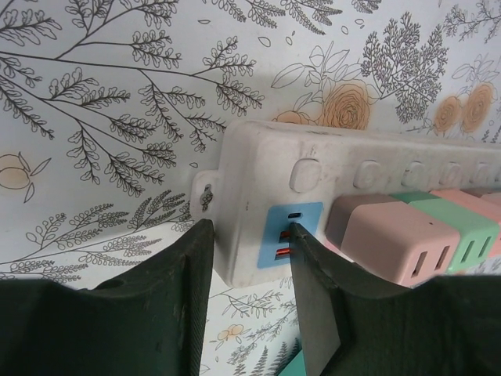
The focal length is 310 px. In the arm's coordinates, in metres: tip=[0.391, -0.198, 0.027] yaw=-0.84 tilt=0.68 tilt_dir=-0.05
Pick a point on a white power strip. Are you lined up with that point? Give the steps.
White power strip: pixel (280, 171)
Spot straight below the gripper: (250, 227)
Gap right in the image ≈ 0.008 m
Gap up in the image ≈ 0.032 m
Image right, in the arm's axes = (cos(yaw), sin(yaw)) = (cos(-0.84), sin(-0.84)) = (0.667, -0.745)
Image up, in the arm's axes = (-sin(yaw), cos(yaw)) = (0.745, 0.667)
Move = gap right × image right + gap up × image up = 0.008 × (0.667, -0.745) + 0.032 × (0.745, 0.667) = (0.029, 0.015) m
Goal = tip + move = (0.391, -0.198) + (0.029, 0.015) = (0.420, -0.183) m
Length of the move = √(0.029² + 0.015²) = 0.033 m
Lined up (within 0.02 m)? 0.033 ≥ 0.02, so no
